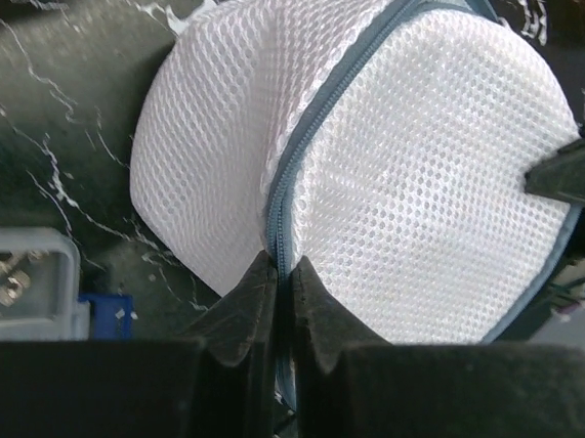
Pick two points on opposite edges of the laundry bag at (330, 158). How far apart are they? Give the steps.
Real span ≈ 17.6 cm
Opposite edges: (132, 158), (545, 158)
Span in the image = 545 - 132 = 413 px
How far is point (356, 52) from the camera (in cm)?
11.9
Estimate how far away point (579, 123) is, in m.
0.414
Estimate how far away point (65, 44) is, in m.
0.190
